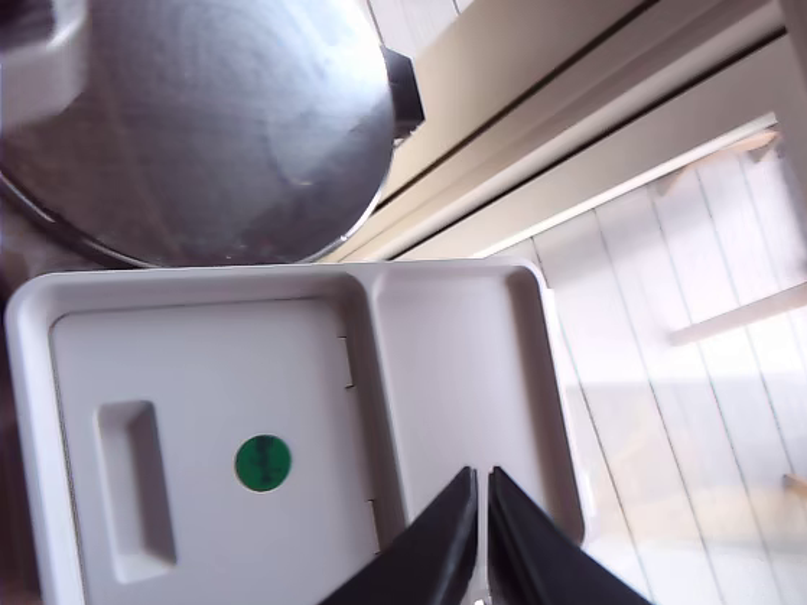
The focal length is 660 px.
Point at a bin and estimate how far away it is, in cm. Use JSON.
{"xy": [449, 376], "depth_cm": 51.3}
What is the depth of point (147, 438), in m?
0.393
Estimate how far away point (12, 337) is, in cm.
34.1
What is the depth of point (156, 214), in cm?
42.6
